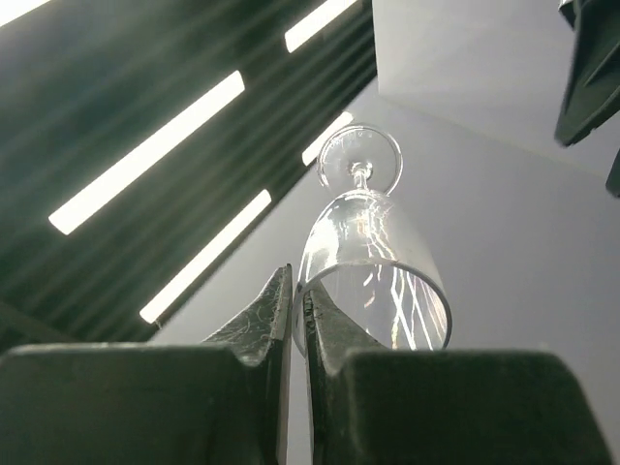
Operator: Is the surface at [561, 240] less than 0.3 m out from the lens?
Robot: No.
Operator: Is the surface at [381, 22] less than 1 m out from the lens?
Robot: Yes.
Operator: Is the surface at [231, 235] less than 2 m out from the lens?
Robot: No.
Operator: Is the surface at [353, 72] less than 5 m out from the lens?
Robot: Yes.
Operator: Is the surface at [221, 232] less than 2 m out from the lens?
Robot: No.
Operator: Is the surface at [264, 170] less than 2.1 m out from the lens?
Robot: No.
